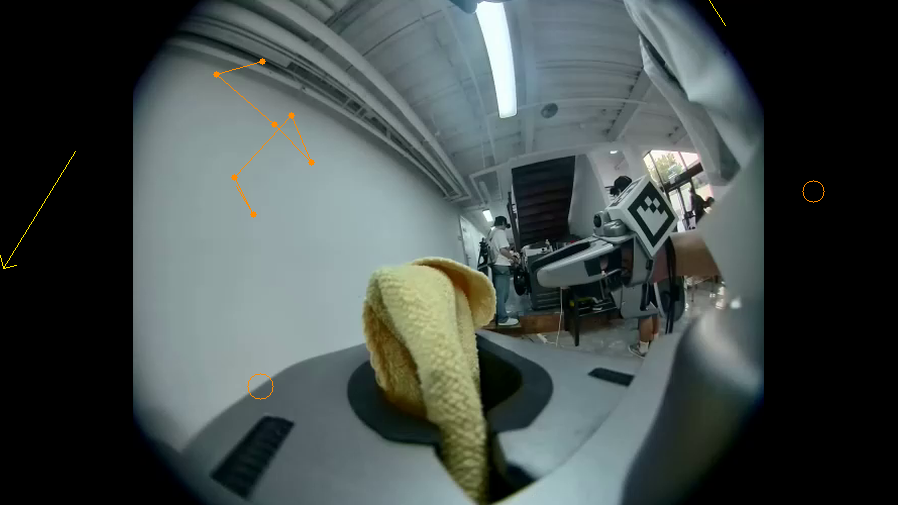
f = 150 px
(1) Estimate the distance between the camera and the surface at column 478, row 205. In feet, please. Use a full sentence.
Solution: The distance from the camera to the surface at column 478, row 205 comes out to 12.6 ft.
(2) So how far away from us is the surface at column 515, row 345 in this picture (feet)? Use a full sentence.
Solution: From where the picture was taken, the surface at column 515, row 345 is about 0.2 ft away.
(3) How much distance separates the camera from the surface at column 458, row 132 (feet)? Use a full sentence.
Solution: The estimated depth of the surface at column 458, row 132 from the camera is 6.0 ft.
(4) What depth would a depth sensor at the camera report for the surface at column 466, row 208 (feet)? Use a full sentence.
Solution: The z-distance from the camera to the surface at column 466, row 208 is 12.9 ft.
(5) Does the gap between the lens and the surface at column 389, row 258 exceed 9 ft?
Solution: no
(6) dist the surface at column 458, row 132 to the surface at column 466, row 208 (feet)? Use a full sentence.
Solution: Going straight from the surface at column 458, row 132 to the surface at column 466, row 208 covers 7.2 ft.
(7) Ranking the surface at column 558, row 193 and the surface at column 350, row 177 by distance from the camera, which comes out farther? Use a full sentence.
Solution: From the camera's viewpoint, the farther of the surface at column 558, row 193 and the surface at column 350, row 177 is the surface at column 558, row 193.
